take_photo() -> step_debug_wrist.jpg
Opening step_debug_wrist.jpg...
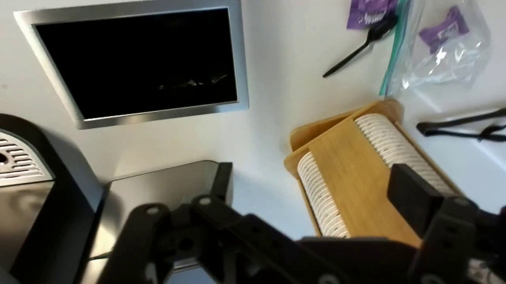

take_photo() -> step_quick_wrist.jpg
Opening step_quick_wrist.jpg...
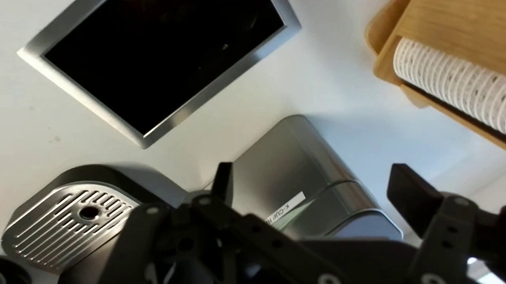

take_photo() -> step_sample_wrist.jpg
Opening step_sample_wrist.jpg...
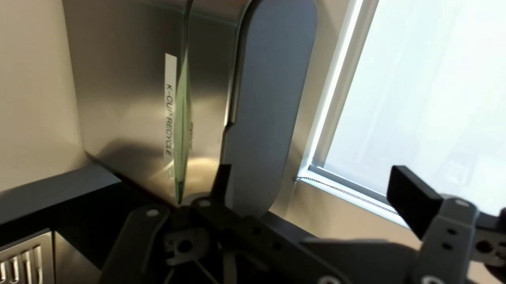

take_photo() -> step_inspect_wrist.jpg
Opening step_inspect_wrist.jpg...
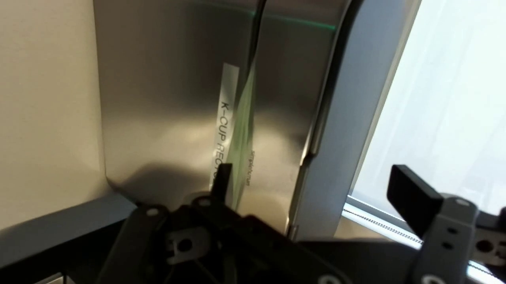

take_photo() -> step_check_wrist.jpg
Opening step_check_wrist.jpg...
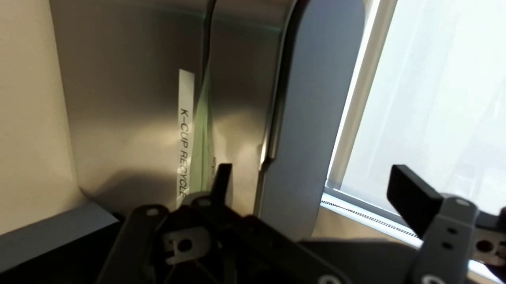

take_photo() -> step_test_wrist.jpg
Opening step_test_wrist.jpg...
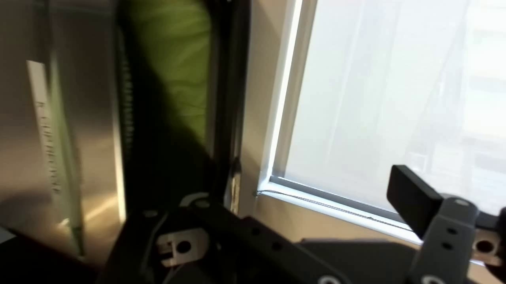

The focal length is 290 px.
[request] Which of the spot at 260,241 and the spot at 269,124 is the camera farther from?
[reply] spot at 269,124
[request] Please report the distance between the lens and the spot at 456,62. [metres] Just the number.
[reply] 0.638
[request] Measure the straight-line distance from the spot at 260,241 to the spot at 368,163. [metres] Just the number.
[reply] 0.734
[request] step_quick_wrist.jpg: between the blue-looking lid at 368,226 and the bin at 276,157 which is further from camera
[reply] bin
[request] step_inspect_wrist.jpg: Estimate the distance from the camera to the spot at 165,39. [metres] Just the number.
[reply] 0.211
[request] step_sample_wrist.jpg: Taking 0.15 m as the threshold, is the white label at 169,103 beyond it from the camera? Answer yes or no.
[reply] yes
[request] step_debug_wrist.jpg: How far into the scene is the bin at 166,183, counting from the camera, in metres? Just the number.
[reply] 0.543
